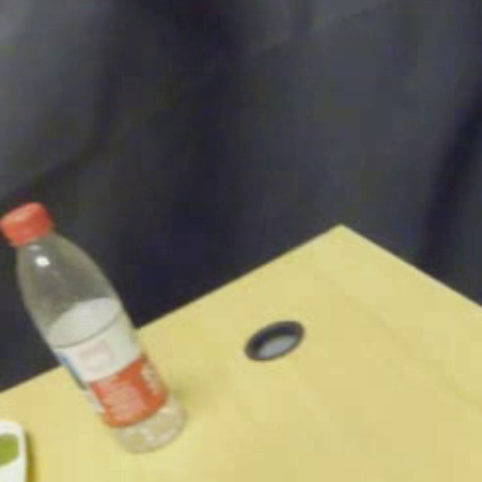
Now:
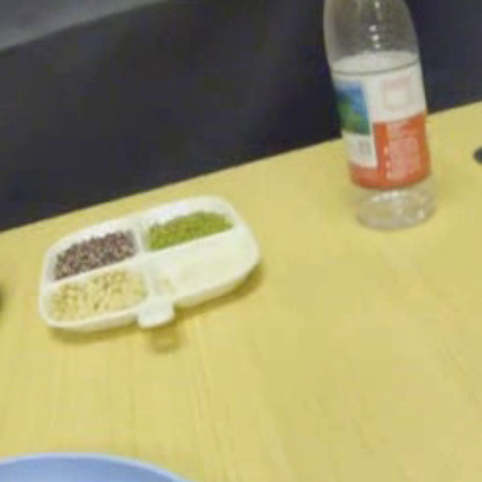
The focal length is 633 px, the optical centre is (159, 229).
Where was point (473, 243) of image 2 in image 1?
[203, 469]
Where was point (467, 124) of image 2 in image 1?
[257, 295]
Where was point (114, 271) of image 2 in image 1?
out of view
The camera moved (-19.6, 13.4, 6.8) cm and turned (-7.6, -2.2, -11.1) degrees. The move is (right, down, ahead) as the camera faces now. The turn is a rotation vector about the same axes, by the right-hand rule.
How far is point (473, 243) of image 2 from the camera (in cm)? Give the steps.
In image 1: (203, 469)
Lens distortion: too large to triangulate
Estimated depth ~ 38.6 cm
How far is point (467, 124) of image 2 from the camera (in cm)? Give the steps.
In image 1: (257, 295)
Lens distortion: too large to triangulate
Estimated depth ~ 60.3 cm
